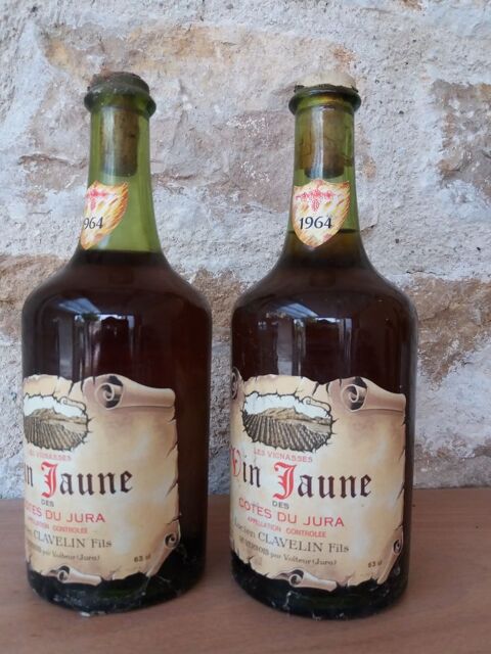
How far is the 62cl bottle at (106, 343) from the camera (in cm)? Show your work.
Opposite edges: (116, 71), (116, 612)
True size ≈ 27.1 cm
Size in the image = 612 - 71 = 541 px
Focal length ≈ 530 px
Depth = focal length × true size / size in the image = 530 × 27.1 / 541 = 26.5 cm
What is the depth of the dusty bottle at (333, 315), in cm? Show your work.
Opposite edges: (323, 82), (323, 617)
True size ≈ 26.6 cm
Size in the image = 617 - 82 = 535 px
Depth = focal length × true size / size in the image = 530 × 26.6 / 535 = 26.4 cm
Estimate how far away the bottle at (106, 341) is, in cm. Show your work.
Opposite edges: (119, 70), (119, 612)
True size ≈ 27.1 cm
Size in the image = 612 - 70 = 542 px
Depth = focal length × true size / size in the image = 530 × 27.1 / 542 = 26.5 cm
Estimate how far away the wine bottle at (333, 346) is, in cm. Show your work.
Opposite edges: (323, 82), (323, 618)
True size ≈ 26.7 cm
Size in the image = 618 - 82 = 536 px
Depth = focal length × true size / size in the image = 530 × 26.7 / 536 = 26.4 cm
